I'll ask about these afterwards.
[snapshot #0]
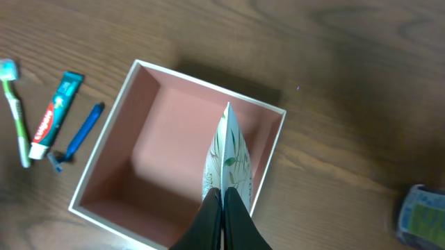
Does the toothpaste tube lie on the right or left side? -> left
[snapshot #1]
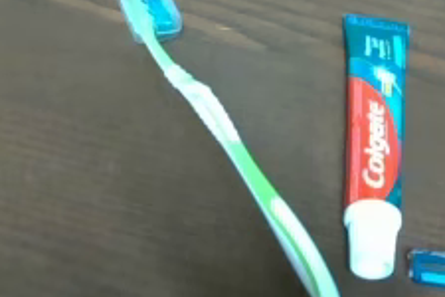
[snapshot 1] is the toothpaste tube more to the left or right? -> right
